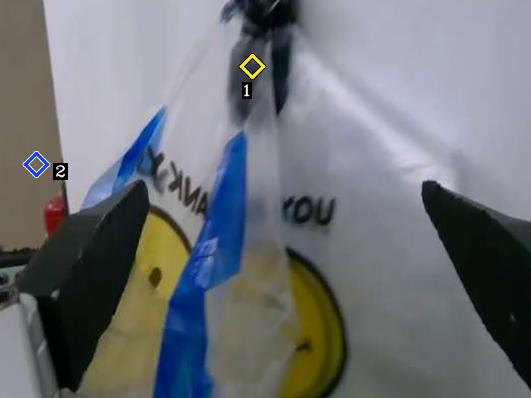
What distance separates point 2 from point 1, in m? 2.08 metres.
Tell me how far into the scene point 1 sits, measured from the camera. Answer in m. 0.28 metres.
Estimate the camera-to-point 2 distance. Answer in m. 1.87 metres.
